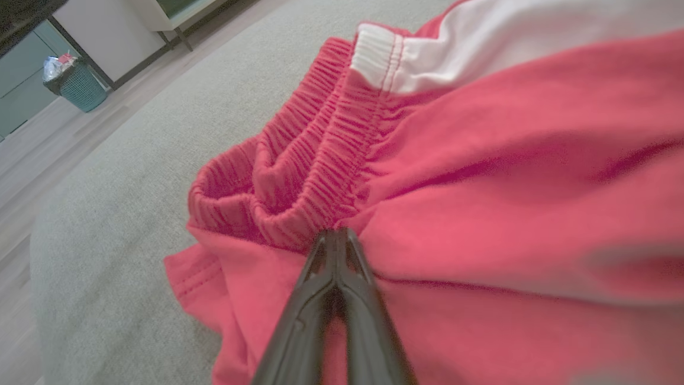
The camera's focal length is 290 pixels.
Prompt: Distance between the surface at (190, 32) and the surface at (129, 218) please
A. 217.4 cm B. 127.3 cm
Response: A

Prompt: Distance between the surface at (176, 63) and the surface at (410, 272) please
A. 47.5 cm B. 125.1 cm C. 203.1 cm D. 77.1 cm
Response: C

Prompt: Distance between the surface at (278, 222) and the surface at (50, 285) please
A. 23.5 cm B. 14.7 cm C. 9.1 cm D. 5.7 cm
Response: A

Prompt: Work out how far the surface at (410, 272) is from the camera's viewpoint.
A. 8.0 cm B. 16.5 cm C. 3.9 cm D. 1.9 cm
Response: A

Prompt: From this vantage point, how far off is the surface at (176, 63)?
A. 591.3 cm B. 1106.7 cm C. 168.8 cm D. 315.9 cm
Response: C

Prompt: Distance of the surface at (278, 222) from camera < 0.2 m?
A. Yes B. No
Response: A

